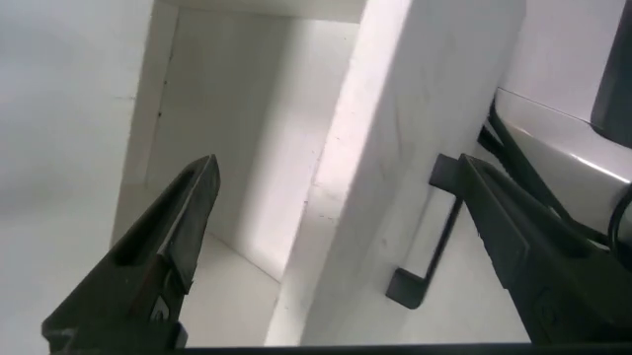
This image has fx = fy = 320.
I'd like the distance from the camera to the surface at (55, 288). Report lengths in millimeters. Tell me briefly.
The distance between the lens and the surface at (55, 288) is 199 millimeters.
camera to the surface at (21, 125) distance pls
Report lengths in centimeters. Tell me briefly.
In this image, the depth of the surface at (21, 125) is roughly 15.9 centimeters.
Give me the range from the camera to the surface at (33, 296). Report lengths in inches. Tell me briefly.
The camera is separated from the surface at (33, 296) by 7.5 inches.
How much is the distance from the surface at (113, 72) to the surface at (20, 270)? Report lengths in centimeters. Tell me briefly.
Going straight from the surface at (113, 72) to the surface at (20, 270) covers 12.4 centimeters.
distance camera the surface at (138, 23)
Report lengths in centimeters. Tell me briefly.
The camera is separated from the surface at (138, 23) by 18.7 centimeters.
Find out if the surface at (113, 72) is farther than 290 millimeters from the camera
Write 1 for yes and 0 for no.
0
